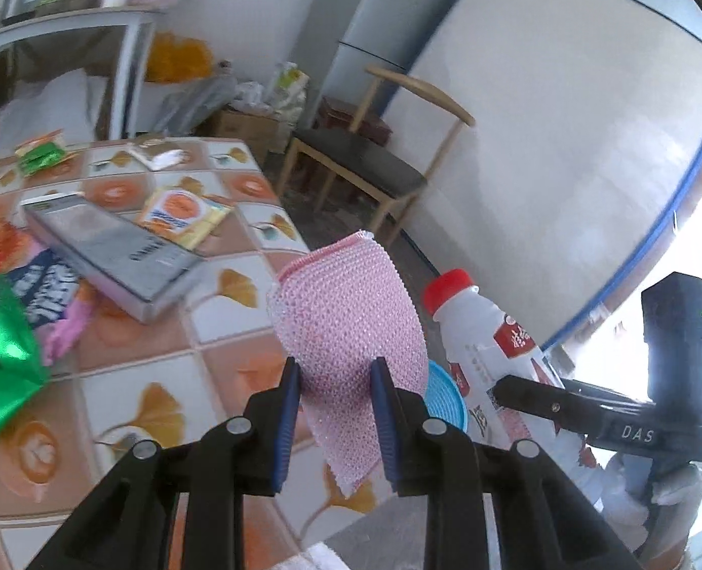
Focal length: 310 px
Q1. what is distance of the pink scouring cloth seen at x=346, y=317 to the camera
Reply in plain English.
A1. Somewhere near 4.5 inches.

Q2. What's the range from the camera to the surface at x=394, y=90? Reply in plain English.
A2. Its depth is about 60.4 inches.

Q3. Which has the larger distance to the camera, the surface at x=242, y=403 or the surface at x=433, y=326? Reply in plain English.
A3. Farther: the surface at x=433, y=326

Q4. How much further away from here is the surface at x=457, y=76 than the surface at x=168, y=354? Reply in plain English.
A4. I'd say 40.0 inches.

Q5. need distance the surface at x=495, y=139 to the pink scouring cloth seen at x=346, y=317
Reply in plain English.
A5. They're about 52.8 inches apart.

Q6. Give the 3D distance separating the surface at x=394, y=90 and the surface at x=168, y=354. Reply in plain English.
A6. Approximately 71.7 inches.

